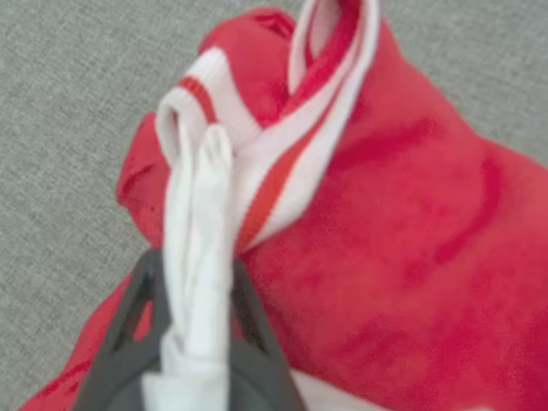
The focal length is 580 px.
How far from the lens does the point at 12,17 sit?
0.655ft

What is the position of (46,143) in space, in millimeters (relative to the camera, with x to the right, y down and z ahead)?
(-74, -20, 178)

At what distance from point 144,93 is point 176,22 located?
2.7 cm

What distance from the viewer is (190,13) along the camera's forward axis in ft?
0.62

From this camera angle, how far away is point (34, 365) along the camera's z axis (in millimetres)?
156

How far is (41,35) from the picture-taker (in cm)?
19.4

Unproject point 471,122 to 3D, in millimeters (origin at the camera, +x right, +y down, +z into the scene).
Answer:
(52, -22, 164)

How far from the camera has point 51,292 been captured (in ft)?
0.53

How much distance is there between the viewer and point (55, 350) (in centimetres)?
15.7

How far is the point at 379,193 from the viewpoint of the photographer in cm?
12.6

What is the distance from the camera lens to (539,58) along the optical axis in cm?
16.9

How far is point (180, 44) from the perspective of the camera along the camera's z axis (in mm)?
185

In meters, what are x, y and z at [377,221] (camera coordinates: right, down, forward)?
(0.021, 0.003, 0.125)
